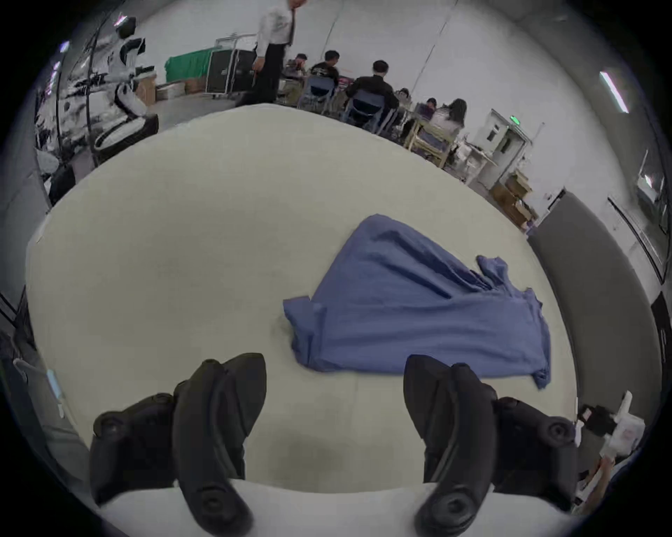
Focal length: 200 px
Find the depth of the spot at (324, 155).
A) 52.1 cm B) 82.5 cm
A)
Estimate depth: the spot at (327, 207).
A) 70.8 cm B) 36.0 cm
B)
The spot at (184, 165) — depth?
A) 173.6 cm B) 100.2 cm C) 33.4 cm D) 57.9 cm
C)
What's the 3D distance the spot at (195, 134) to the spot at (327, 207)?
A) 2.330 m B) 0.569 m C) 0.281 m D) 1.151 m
B)
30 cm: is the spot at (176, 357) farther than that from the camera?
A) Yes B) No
B)
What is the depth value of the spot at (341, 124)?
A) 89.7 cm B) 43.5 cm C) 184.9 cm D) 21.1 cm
A)
